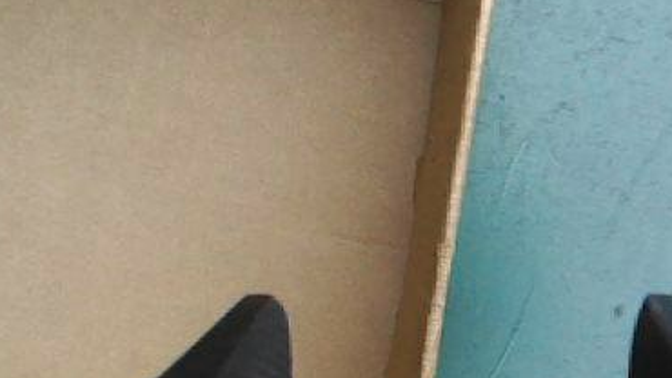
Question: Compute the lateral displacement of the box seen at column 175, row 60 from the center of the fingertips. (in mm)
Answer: Left: 97 millimeters

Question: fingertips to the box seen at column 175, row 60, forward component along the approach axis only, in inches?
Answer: ~7.9 inches

